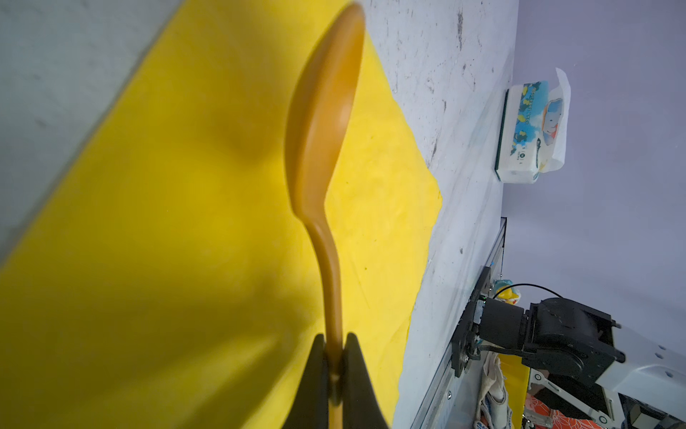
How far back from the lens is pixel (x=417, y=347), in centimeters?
21.9 cm.
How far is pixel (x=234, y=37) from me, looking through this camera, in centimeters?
6.7 cm.
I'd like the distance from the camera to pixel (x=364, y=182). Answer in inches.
4.8 in.
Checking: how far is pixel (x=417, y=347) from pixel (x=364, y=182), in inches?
6.7 in.
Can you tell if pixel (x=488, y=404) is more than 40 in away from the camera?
No.
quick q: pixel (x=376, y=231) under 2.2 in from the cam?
No.
